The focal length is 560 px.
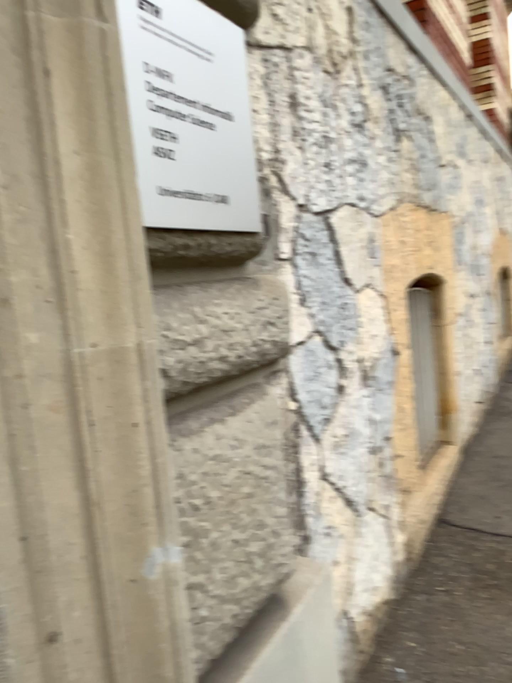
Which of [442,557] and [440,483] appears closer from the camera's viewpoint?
[442,557]

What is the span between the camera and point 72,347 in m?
0.70

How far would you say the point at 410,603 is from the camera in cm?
219

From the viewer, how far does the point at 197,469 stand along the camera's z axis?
988mm

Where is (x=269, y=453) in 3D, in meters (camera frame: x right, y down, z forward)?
(0.03, 0.25, 1.20)

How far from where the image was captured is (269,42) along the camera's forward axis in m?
1.45

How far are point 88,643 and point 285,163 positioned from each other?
1195mm

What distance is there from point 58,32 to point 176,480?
677 mm

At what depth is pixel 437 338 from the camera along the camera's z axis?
326 cm

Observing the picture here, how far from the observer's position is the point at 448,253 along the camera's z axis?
3.33m

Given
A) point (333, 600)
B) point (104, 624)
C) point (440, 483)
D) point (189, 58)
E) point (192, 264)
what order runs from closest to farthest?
point (104, 624), point (189, 58), point (192, 264), point (333, 600), point (440, 483)

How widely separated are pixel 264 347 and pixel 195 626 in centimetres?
55

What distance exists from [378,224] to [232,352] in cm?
133

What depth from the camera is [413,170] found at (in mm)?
2695

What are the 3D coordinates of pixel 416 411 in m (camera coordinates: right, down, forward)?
(0.75, 0.36, 2.60)

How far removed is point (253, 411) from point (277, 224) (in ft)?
1.76

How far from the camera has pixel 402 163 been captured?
254 cm

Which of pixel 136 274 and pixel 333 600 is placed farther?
pixel 333 600

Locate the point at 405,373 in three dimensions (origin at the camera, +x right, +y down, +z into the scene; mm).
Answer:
(658, 173, 2459)

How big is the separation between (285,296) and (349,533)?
93cm

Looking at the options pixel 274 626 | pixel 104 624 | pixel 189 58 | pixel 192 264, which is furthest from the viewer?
pixel 274 626

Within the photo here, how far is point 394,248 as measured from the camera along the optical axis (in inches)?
94.8

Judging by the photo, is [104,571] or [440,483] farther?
[440,483]
